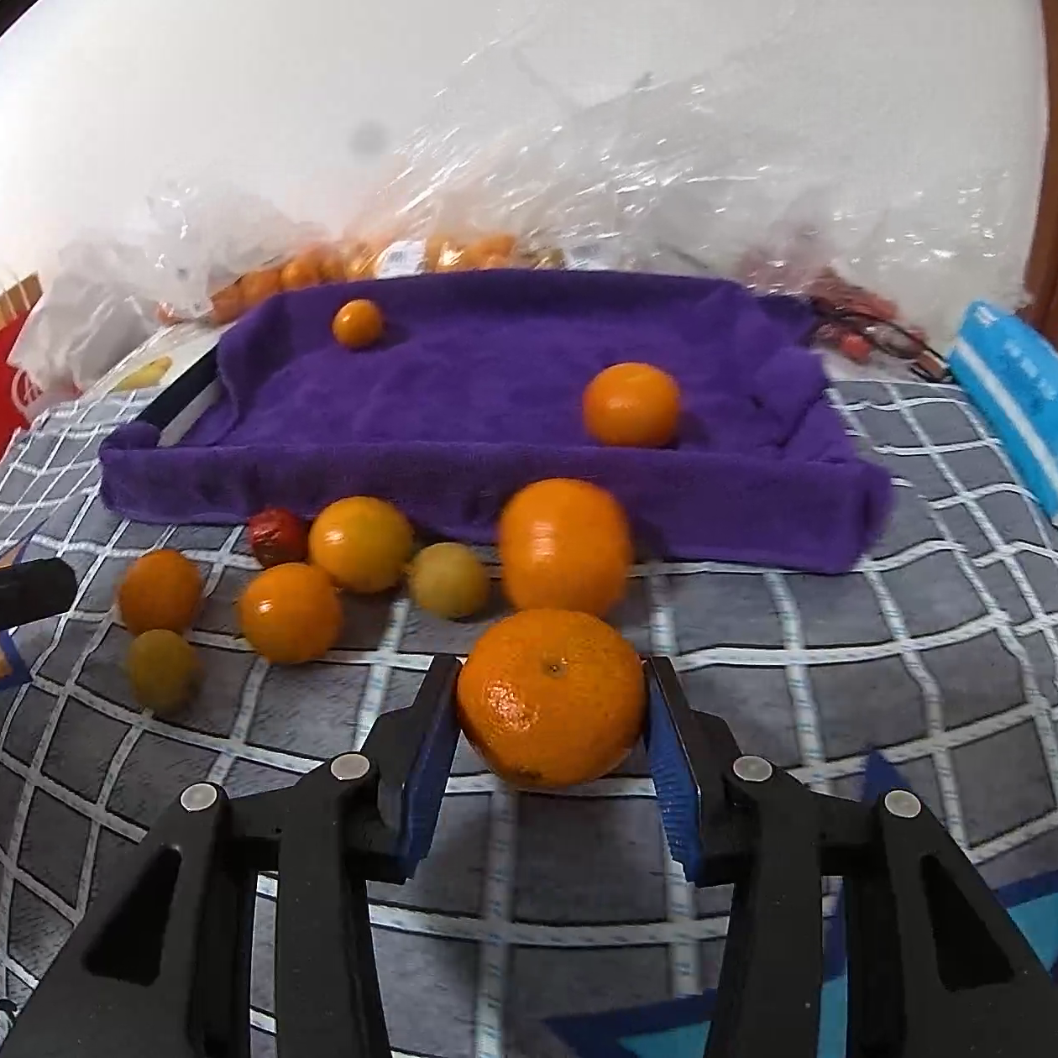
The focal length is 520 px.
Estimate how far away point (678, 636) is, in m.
0.15
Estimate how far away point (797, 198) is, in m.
0.25
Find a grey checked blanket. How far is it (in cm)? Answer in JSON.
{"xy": [968, 695], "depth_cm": 12.0}
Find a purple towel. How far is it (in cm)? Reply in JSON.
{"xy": [459, 407], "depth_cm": 24.0}
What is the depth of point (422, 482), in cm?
16.6
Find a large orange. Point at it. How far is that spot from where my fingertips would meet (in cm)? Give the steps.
Where the fingertips would meet: pixel (555, 683), depth ~ 12.9 cm
Large orange: pixel (548, 684), depth ~ 9.8 cm
Ahead = object depth - fingertip depth = 9.8 - 12.9 = -3.1 cm
Right of the fingertips ~ -0.2 cm
Down from the fingertips ~ -0.9 cm
Straight-line distance = sqrt(ahead**2 + right**2 + down**2) = sqrt((-3.1)**2 + (-0.2)**2 + (-0.9)**2) = 3.2 cm
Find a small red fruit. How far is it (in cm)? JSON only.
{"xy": [278, 536], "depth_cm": 16.8}
